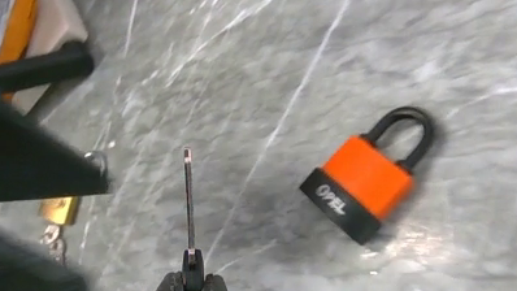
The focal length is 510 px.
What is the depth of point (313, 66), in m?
0.32
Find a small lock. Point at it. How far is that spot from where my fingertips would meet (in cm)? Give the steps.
Where the fingertips would meet: at (195, 284), depth ≈ 14.9 cm
Small lock: at (361, 185), depth ≈ 25.8 cm
Ahead = object depth - fingertip depth = 25.8 - 14.9 = 10.9 cm
Right of the fingertips ≈ 8.0 cm
Down from the fingertips ≈ -3.7 cm
Total distance = √(ahead² + right² + down²) = √(10.9² + 8.0² + (-3.7)²) = 14.0 cm
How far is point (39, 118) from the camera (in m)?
0.49
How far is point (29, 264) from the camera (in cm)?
20.2
